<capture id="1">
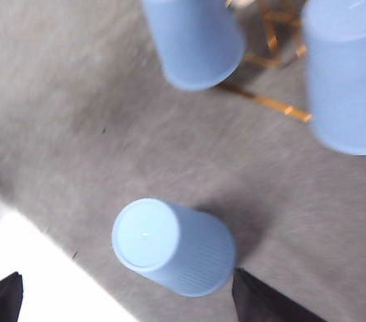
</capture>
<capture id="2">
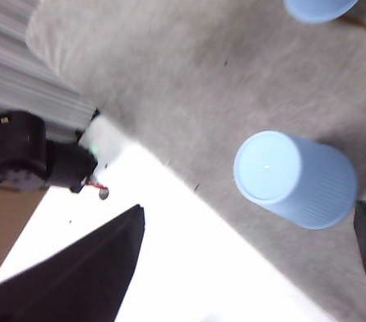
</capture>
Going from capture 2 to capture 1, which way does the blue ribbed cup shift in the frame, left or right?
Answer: left
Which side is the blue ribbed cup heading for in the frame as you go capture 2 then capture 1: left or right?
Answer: left
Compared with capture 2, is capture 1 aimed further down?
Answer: no
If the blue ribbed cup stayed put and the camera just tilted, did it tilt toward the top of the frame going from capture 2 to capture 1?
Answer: yes
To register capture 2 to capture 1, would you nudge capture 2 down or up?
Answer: down
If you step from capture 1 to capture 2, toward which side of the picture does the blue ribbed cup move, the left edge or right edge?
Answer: right edge
